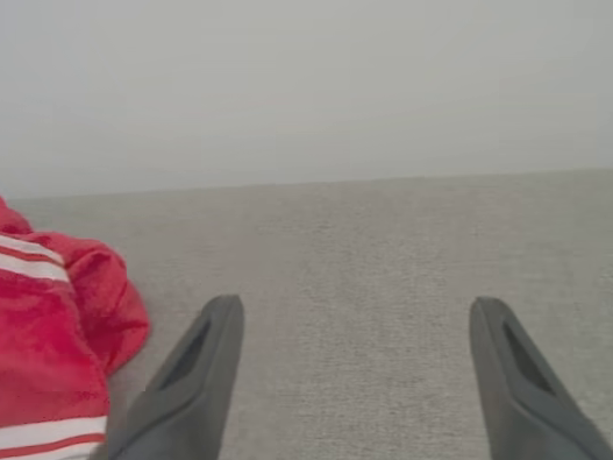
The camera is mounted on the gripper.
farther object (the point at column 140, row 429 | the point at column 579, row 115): the point at column 579, row 115
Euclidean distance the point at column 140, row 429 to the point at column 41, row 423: 18.7 cm
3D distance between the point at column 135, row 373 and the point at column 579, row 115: 51.5 cm
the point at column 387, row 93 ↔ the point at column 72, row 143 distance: 36.5 cm
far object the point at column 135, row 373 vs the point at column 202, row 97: the point at column 202, row 97
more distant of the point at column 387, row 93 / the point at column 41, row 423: the point at column 387, row 93
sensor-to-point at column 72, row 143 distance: 68.0 cm
